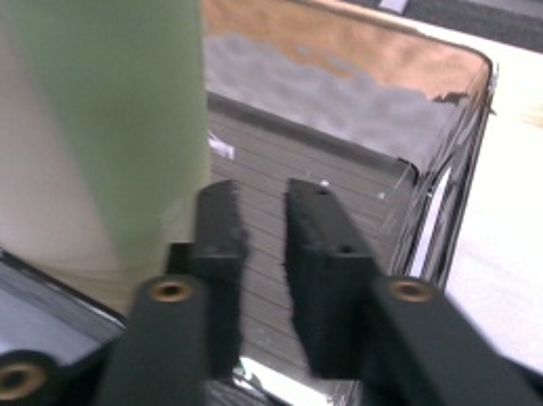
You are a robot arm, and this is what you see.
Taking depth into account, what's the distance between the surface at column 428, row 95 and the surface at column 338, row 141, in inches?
My estimate is 2.2 in.
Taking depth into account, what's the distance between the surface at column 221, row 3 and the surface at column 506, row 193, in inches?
My estimate is 6.7 in.
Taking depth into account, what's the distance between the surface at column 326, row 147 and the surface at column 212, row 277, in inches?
My estimate is 7.1 in.
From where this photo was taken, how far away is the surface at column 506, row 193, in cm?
Roughly 24.2 cm from the viewpoint.
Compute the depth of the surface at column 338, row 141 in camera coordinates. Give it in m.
Depth: 0.250 m.
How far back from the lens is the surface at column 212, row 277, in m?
I'd estimate 0.077 m.
